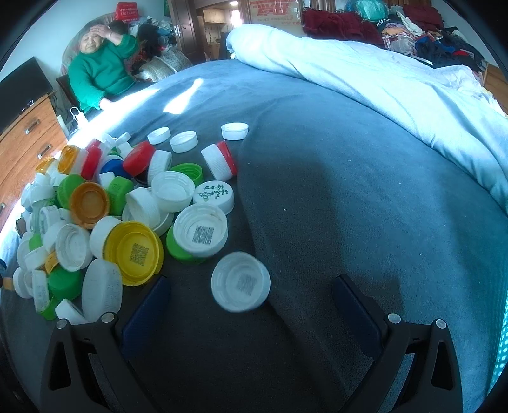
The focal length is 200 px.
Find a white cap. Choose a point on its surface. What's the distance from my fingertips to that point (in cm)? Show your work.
Where the fingertips would meet: at (251, 273), depth ≈ 12.9 cm
White cap: at (240, 281), depth ≈ 9.0 cm
Forward = object depth - fingertip depth = 9.0 - 12.9 = -3.9 cm
Right of the fingertips ≈ -0.5 cm
Down from the fingertips ≈ -0.7 cm
Distance = √(forward² + right² + down²) = √((-3.9)² + (-0.5)² + (-0.7)²) = 4.0 cm
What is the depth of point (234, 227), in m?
0.124
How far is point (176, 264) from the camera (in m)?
0.109
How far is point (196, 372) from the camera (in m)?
0.071
